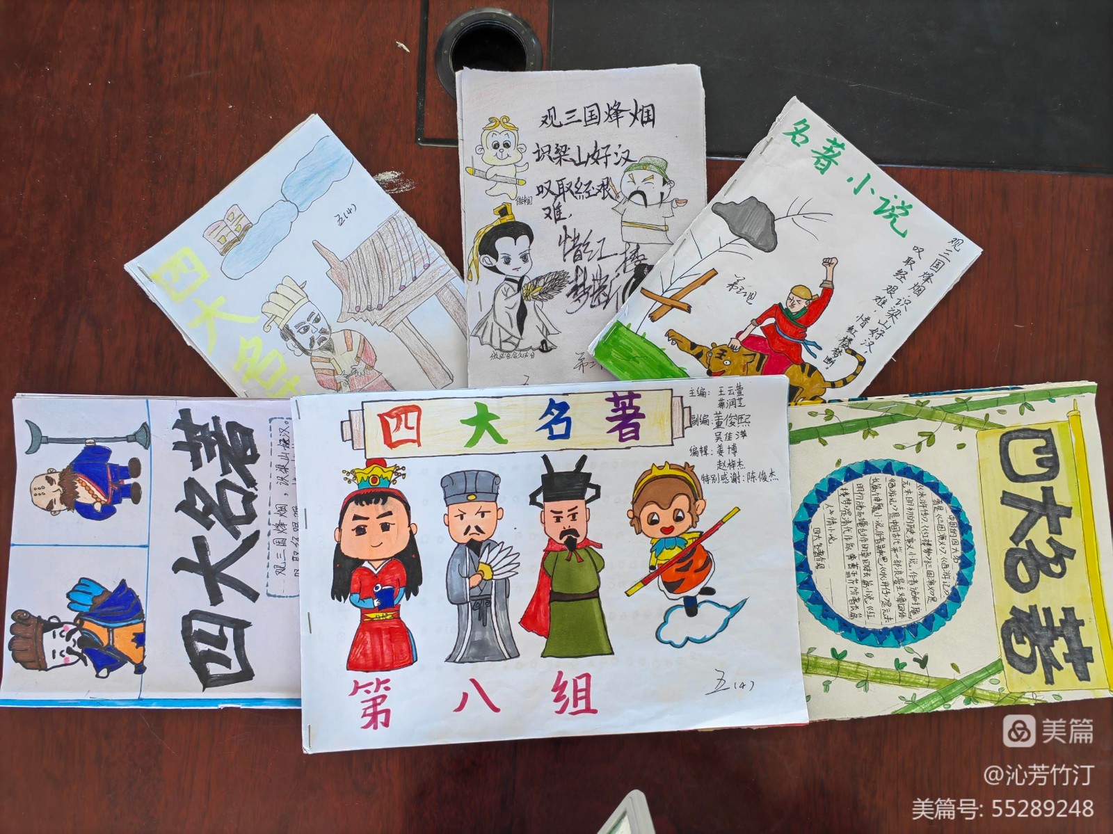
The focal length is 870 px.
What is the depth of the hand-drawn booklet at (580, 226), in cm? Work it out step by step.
Edge pixels: (580, 70), (580, 381)
Actual size ≈ 19.0 cm
Apparent size = 381 - 70 = 311 px
Distance from the camera = focal length × actual size / apparent size = 870 × 19.0 / 311 = 53.2 cm
